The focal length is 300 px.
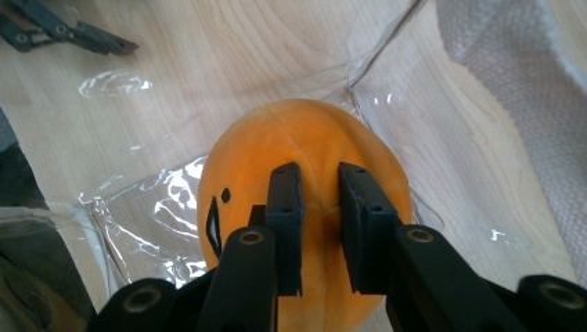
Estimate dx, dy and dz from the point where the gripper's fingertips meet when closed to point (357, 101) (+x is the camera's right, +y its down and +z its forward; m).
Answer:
(0.044, -0.058, 0.131)

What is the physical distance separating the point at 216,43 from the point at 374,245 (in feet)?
0.74

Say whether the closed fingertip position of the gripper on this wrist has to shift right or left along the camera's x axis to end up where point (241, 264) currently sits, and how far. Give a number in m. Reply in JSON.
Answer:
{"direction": "left", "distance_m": 0.019}

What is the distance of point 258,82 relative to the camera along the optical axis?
0.24 metres

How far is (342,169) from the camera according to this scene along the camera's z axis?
0.10 meters

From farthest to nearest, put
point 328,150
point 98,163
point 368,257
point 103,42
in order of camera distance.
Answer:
1. point 98,163
2. point 103,42
3. point 328,150
4. point 368,257

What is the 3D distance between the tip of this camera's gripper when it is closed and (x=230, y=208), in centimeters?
3.3

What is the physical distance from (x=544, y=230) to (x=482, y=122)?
0.10m

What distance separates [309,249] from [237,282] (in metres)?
0.04

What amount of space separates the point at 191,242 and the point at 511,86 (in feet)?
0.74

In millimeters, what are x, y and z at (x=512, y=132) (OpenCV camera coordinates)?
(179, -27, 243)

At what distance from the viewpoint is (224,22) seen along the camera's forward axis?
246mm

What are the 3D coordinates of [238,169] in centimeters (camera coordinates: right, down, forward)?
(-2.1, 0.1, 11.7)

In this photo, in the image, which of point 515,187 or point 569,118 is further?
point 515,187

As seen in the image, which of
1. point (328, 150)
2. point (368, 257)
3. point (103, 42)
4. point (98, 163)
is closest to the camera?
point (368, 257)

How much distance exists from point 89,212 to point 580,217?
0.29 meters

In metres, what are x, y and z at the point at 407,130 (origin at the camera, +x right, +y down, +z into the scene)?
(0.093, -0.028, 0.243)

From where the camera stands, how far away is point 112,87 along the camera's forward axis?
24.4 centimetres

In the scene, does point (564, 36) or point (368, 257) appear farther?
point (564, 36)

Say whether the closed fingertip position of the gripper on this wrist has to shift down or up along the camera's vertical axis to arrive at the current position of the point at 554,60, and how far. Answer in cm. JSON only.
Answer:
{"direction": "up", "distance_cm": 3.3}

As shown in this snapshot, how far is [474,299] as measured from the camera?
50mm

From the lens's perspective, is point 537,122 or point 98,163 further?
point 98,163

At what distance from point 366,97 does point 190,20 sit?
0.16 metres

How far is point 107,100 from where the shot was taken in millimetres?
243

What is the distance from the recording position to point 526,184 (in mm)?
241

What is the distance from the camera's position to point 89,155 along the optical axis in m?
0.24

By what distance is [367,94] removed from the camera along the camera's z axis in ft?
0.80
